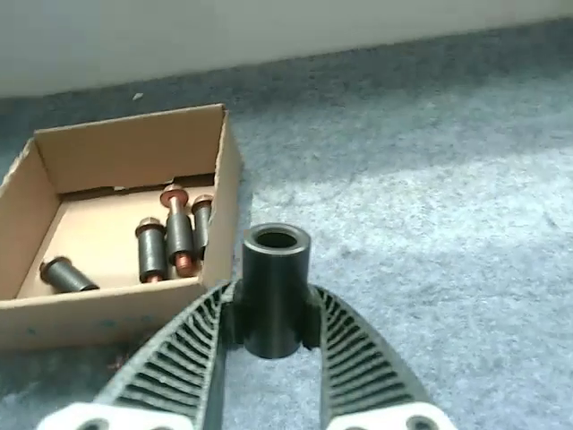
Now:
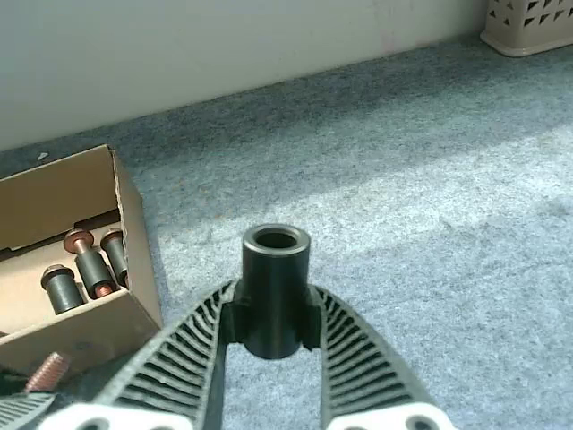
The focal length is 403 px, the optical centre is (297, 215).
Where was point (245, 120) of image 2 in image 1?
[338, 83]
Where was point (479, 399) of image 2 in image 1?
[566, 411]
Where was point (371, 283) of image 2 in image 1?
[457, 272]
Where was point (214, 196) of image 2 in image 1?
[300, 158]
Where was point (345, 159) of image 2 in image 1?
[442, 137]
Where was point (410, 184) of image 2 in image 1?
[513, 173]
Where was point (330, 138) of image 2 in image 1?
[429, 112]
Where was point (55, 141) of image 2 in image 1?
[151, 83]
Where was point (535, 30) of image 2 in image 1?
out of view
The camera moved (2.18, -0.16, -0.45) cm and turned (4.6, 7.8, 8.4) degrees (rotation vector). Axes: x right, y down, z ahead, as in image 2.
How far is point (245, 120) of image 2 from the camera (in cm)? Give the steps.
Match in image 1: (338, 83)
Lens distortion: small
Corrected for the turn = (338, 83) rotated by (-4.6, -7.8, -8.4) degrees = (266, 118)
Parallax in x = 266 - 245 = 21 px
Pixels from centre = 266 - 297 = -31 px
Depth = (focal length * move right - pixels from centre * move ahead) / parallax = (403 * 2.18 - (-31) * (-0.45)) / 21 = (878.54 - 13.95) / 21 = 864.59 / 21 = 41.2 cm
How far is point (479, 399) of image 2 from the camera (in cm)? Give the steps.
Match in image 1: (566, 411)
Lens distortion: small
Corrected for the turn = (566, 411) rotated by (-4.6, -7.8, -8.4) degrees = (527, 398)
Parallax in x = 527 - 479 = 48 px
Pixels from centre = 527 - 297 = 230 px
Depth = (focal length * move right - pixels from centre * move ahead) / parallax = (403 * 2.18 - 230 * (-0.45)) / 48 = (878.54 - (-103.5)) / 48 = 982.04 / 48 = 20.5 cm
